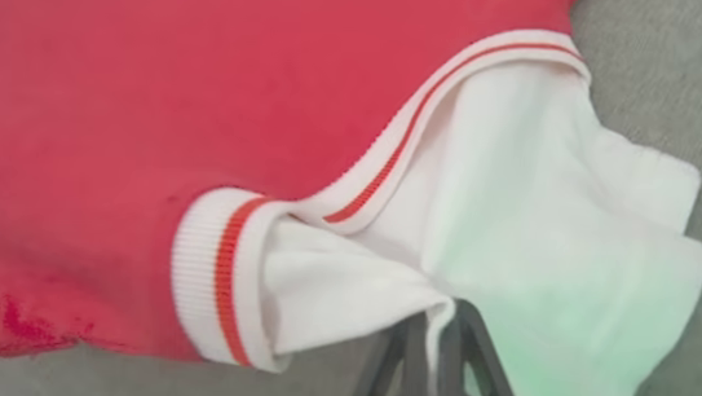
The real-world distance between the surface at (367, 48) and the surface at (160, 49) is approximately 74 mm.
Comparing how far the surface at (680, 197) and the surface at (173, 104) are from the camera, the nearer is the surface at (680, 197).
The estimated depth of the surface at (657, 73) from the camera is 188 mm.
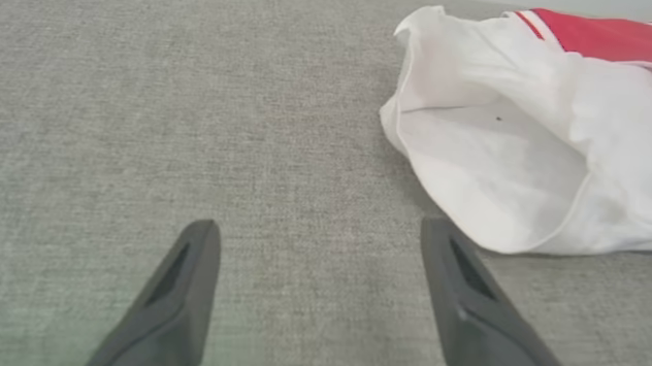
The real-world distance between the surface at (166, 317) and the surface at (334, 169) is approximately 93 mm.
Comparing how far the surface at (272, 78) and the surface at (634, 325) are from the camera, the nearer is the surface at (634, 325).
The estimated depth of the surface at (193, 206) from the camera is 146 mm.
